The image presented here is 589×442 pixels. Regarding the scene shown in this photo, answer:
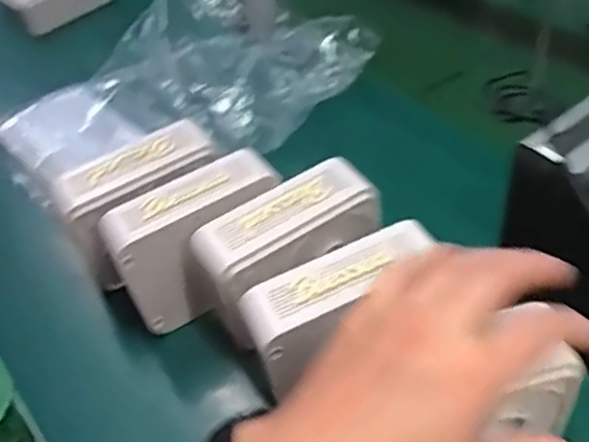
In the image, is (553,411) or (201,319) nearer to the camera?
(553,411)

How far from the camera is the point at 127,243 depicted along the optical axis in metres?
0.435

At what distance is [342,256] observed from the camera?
15.64 inches

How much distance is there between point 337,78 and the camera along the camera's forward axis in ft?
2.118

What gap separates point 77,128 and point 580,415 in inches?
21.29

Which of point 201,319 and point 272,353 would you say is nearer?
point 272,353

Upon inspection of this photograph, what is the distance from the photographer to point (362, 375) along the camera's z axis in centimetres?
26.1

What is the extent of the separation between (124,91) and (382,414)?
538 millimetres

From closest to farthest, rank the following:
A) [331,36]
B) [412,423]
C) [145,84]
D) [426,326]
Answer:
[412,423]
[426,326]
[331,36]
[145,84]

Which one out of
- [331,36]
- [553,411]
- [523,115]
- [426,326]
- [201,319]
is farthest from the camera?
[331,36]

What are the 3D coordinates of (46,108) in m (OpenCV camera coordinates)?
(-0.265, -0.121, 0.713)

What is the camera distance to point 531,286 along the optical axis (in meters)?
0.289

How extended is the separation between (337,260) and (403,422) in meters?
0.163

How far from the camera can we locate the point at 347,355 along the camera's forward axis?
0.277 m

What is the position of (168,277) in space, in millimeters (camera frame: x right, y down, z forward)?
(-87, 39, 457)

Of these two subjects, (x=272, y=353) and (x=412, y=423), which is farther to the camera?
(x=272, y=353)

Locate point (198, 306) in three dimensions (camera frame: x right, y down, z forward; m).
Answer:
(-0.071, 0.064, 0.489)

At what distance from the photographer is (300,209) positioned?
430 millimetres

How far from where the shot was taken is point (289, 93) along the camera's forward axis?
0.690 meters

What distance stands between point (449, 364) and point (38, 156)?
1.726 ft

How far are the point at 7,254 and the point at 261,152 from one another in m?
0.323

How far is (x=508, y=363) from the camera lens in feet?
0.853

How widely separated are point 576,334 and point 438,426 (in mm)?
85
